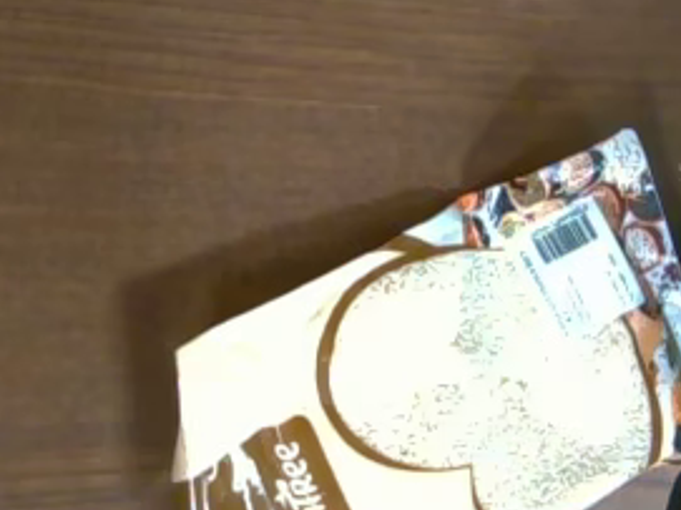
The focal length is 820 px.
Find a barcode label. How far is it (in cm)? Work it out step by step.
Pixel: (559, 239)
Opposite edges: (537, 249), (591, 223)
Apparent size = sqrt((591 - 537)^2 + (249 - 223)^2) = 60 px
Actual size: about 2.4 cm
Distance from the camera = focal length * actual size / apparent size = 820 * 2.4 / 60 = 32.8 cm
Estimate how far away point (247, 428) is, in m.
0.306
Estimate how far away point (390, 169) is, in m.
0.335
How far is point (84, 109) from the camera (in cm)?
31.6
